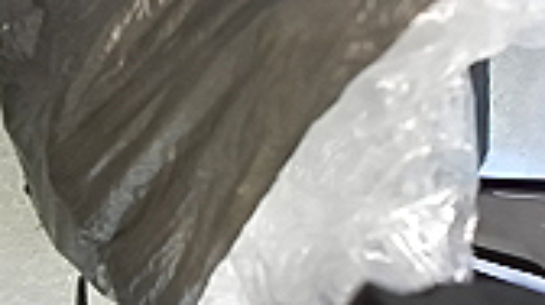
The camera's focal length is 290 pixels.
### Need depth of the surface at [21, 212] from the camera. Round it. Reply in plain English.
The camera depth at the surface at [21, 212] is 0.61 m.

### How much distance separates the camera from the surface at [43, 254]? Round it. Reply in plain English.
Measured from the camera, the surface at [43, 254] is 0.63 m away.

### Camera distance of the surface at [30, 225]? Round it. Reply in plain English.
In this image, the depth of the surface at [30, 225] is roughly 0.61 m.

### Could you figure out which of the surface at [540, 89] and the surface at [11, 186] is farther away? Reply in plain English.
From the camera's viewpoint, the farther of the surface at [540, 89] and the surface at [11, 186] is the surface at [540, 89].

